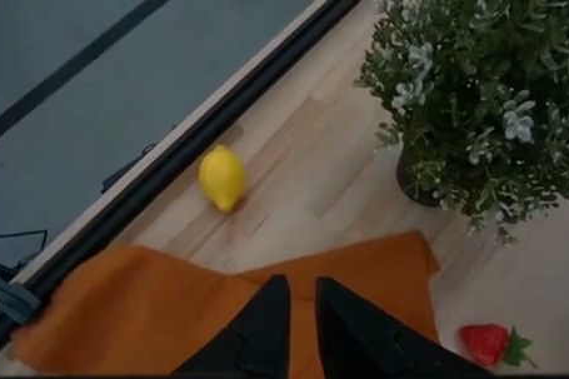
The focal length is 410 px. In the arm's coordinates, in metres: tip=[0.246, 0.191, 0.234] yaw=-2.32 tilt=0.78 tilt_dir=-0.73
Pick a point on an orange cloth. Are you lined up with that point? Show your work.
Orange cloth: at (176, 318)
Where the gripper would land if lowered vertically: (284, 375)
Offset right in the picture ≈ -0.085 m
Offset up in the picture ≈ 0.040 m
Picture right, in the arm's axes = (cos(yaw), sin(yaw)) = (cos(-2.32), sin(-2.32)) = (-0.681, -0.732)
Picture up, in the arm's axes = (-sin(yaw), cos(yaw)) = (0.732, -0.681)
Move = offset right × picture right + offset up × picture up = -0.085 × (-0.681, -0.732) + 0.040 × (0.732, -0.681) = (0.087, 0.035) m
Target = tip + move = (0.246, 0.191) + (0.087, 0.035) = (0.333, 0.226) m
Distance to move = √(0.087² + 0.035²) = 0.094 m
Lined up (within 0.02 m)? 0.094 ≥ 0.02, so no
